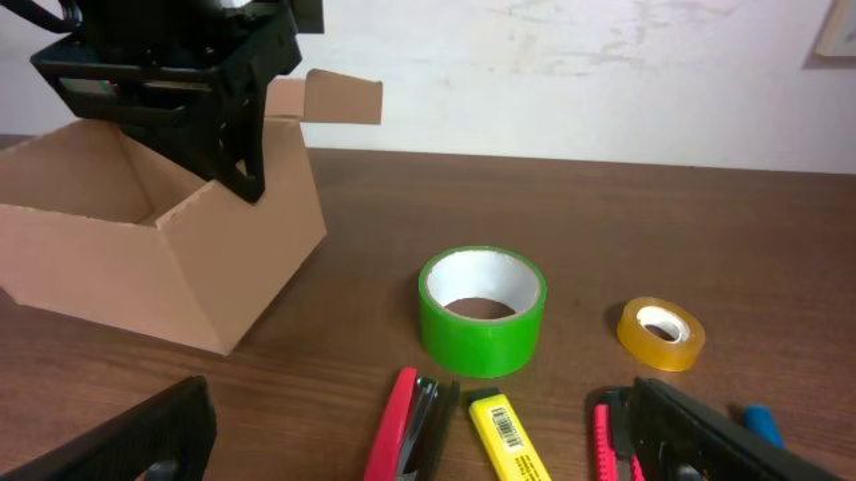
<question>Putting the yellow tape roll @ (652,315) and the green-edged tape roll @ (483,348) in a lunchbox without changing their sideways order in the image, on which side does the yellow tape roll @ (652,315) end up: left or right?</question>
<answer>Right.</answer>
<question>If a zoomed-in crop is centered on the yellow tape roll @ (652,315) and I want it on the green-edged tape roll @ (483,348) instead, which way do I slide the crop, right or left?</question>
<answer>Left.</answer>
